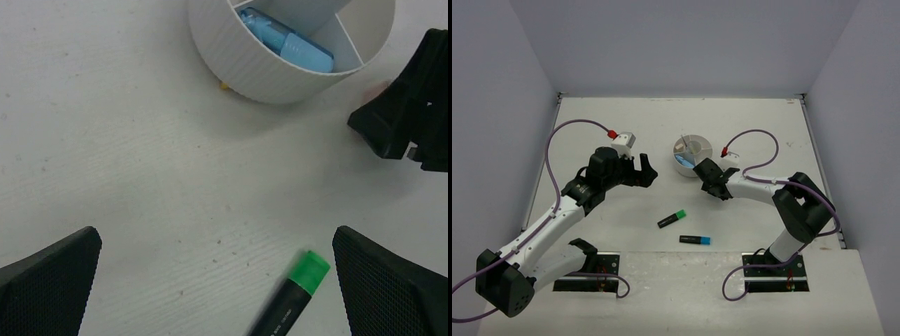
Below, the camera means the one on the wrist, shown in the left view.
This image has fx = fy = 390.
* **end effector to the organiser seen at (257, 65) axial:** 16 centimetres
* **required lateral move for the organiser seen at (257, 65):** Right
